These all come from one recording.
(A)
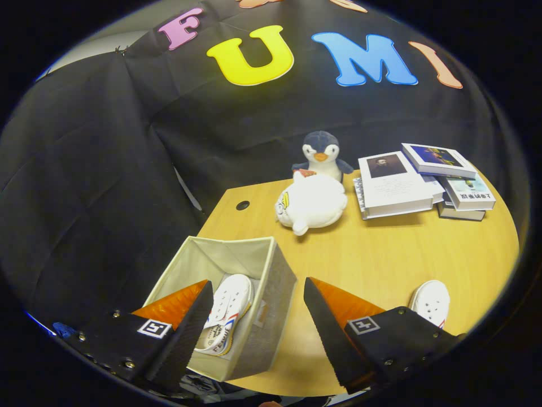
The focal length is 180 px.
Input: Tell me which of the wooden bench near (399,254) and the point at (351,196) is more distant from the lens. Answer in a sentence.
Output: The point at (351,196), it's more distant.
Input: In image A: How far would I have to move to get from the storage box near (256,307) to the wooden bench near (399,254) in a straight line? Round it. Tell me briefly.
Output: 13 inches
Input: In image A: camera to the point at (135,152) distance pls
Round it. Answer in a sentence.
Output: That's 27 inches.
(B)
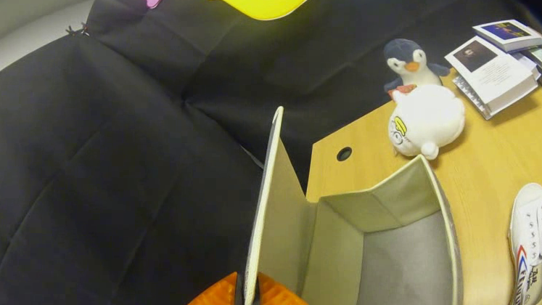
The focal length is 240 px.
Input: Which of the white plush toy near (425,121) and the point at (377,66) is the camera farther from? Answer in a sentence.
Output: The point at (377,66), it's more distant.
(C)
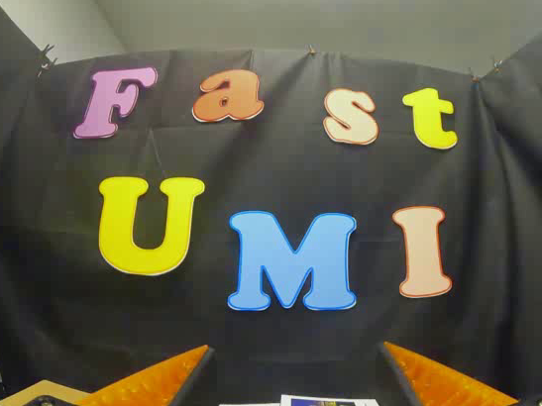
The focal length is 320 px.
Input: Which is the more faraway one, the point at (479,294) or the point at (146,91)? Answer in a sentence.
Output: That's the point at (146,91).
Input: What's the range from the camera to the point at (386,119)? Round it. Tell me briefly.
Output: 41 inches or so.
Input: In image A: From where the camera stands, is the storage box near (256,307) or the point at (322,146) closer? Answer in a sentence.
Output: The storage box near (256,307) is nearer the lens.
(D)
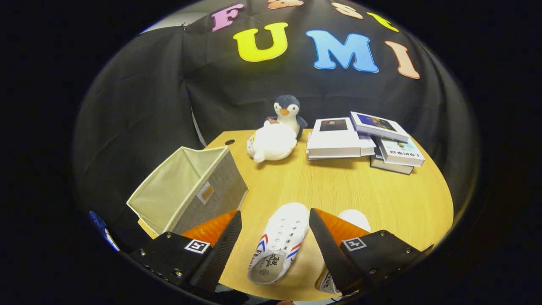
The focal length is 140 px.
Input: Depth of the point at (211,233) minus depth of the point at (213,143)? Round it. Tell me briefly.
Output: Looks like -27 inches.
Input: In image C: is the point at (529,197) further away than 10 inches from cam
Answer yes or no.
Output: Yes
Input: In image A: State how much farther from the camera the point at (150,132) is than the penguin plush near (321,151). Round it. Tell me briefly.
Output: 11 inches behind.
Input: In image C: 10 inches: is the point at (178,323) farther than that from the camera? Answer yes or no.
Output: Yes
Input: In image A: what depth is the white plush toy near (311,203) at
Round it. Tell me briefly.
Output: Estimated at 17 inches.
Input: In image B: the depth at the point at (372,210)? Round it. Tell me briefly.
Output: Approximately 14 inches.
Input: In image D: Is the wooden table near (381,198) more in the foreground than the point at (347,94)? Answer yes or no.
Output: Yes
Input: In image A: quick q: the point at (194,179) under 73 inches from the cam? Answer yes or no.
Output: Yes
